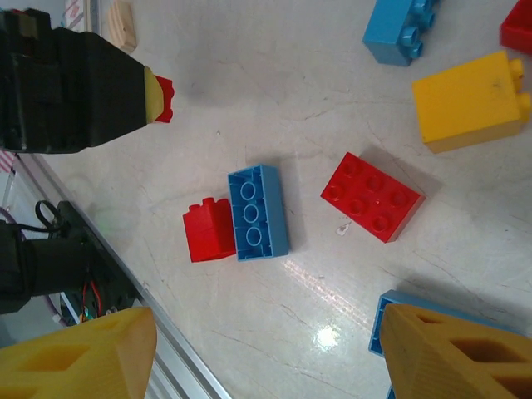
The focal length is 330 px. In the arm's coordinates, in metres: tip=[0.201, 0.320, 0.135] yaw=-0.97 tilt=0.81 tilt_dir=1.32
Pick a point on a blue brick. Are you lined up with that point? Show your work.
Blue brick: pixel (261, 237)
Spot straight below the gripper: (385, 278)
Error right in the image ≈ -0.075 m
Error up in the image ≈ 0.026 m
Image right, in the arm's axes = (cos(yaw), sin(yaw)) = (cos(-0.97), sin(-0.97)) = (0.565, -0.825)
Image up, in the arm's axes = (-sin(yaw), cos(yaw)) = (0.825, 0.565)
Move = error right * image right + error up * image up = -0.075 * (0.565, -0.825) + 0.026 * (0.825, 0.565) = (-0.021, 0.077) m
Target = tip + move = (0.201, 0.320) + (-0.021, 0.077) = (0.180, 0.397) m
Length of the move = sqrt((-0.021)^2 + 0.077^2) = 0.080 m
Lined up (within 0.02 m)? 0.080 >= 0.02, so no
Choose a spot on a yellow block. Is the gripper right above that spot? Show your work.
Yellow block: pixel (471, 103)
Spot straight below the gripper: (385, 278)
Error right in the image ≈ 0.051 m
Error up in the image ≈ 0.084 m
Image right, in the arm's axes = (cos(yaw), sin(yaw)) = (cos(-0.97), sin(-0.97)) = (0.565, -0.825)
Image up, in the arm's axes = (-sin(yaw), cos(yaw)) = (0.825, 0.565)
Move = error right * image right + error up * image up = 0.051 * (0.565, -0.825) + 0.084 * (0.825, 0.565) = (0.098, 0.005) m
Target = tip + move = (0.201, 0.320) + (0.098, 0.005) = (0.299, 0.325) m
Length of the move = sqrt(0.098^2 + 0.005^2) = 0.098 m
Lined up (within 0.02 m)? 0.098 >= 0.02, so no
